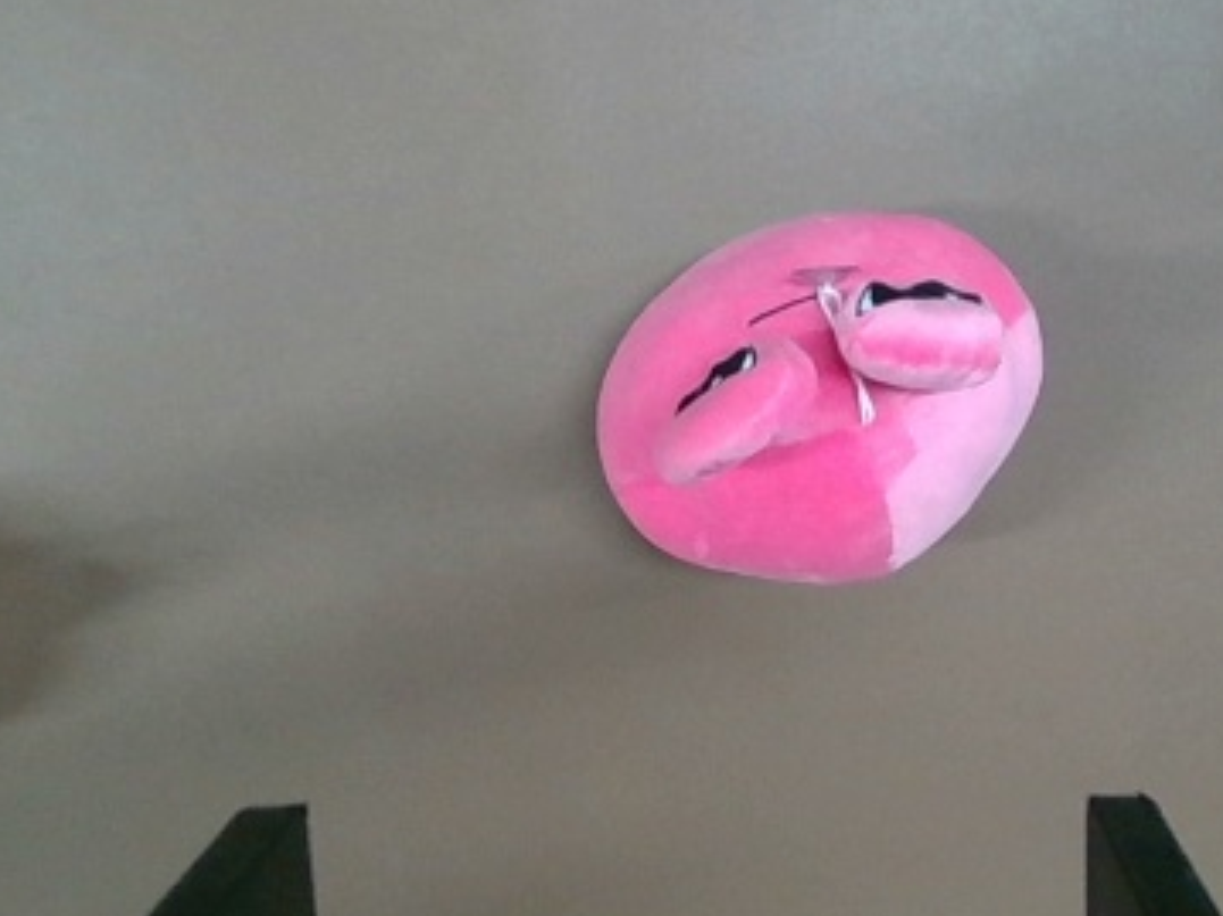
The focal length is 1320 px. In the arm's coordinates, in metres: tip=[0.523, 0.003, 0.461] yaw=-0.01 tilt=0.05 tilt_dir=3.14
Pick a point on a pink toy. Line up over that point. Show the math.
Pink toy: at (822, 393)
Spot straight below the gripper: (785, 434)
Error right in the image ≈ 0.012 m
Error up in the image ≈ 0.008 m
Image right, in the arm's axes = (cos(yaw), sin(yaw)) = (cos(-0.01), sin(-0.01)) = (1.000, -0.010)
Image up, in the arm's axes = (-sin(yaw), cos(yaw)) = (0.010, 1.000)
Move = error right × image right + error up × image up = 0.012 × (1.000, -0.010) + 0.008 × (0.010, 1.000) = (0.012, 0.008) m
Target = tip + move = (0.523, 0.003) + (0.012, 0.008) = (0.535, 0.011) m
Distance to move = √(0.012² + 0.008²) = 0.014 m
Lined up already (within 0.02 m)? 0.014 < 0.02, so yes
